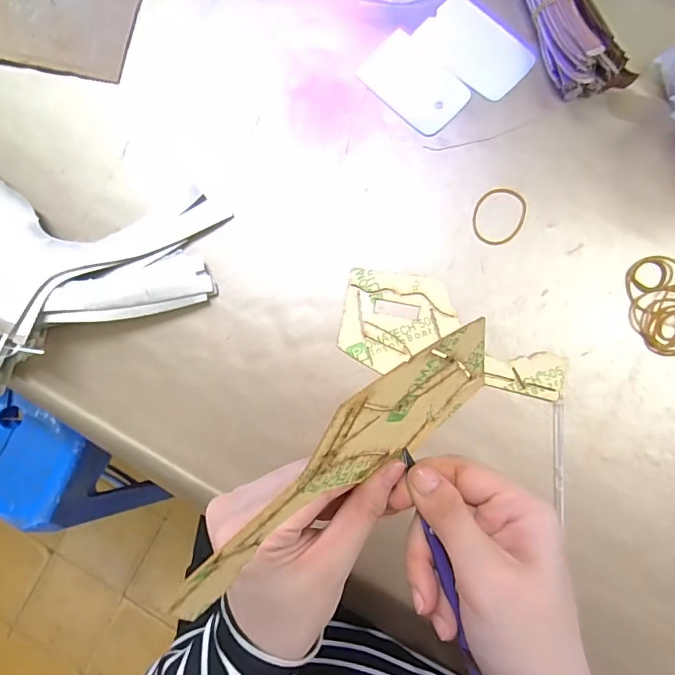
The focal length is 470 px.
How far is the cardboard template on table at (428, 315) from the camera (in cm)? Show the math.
Edges: (340, 325), (566, 363)
True span ≈ 17.2 cm
Span in the image = √((566 − 340)² + (363 − 325)²) = 229 px
Depth = focal length × true span ÷ span in the image = 470 × 17.2 ÷ 229 = 35.3 cm
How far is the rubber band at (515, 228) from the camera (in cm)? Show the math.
Edges: (499, 187), (499, 246)
True span ≈ 4.5 cm
Span in the image = 246 − 187 = 59 px
Depth = focal length × true span ÷ span in the image = 470 × 4.5 ÷ 59 = 35.8 cm
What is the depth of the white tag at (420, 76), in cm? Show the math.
Edges: (376, 48), (452, 119)
True span ≈ 8.3 cm
Span in the image = √((452 − 376)² + (119 − 48)²) = 104 px
Depth = focal length × true span ÷ span in the image = 470 × 8.3 ÷ 104 = 37.5 cm
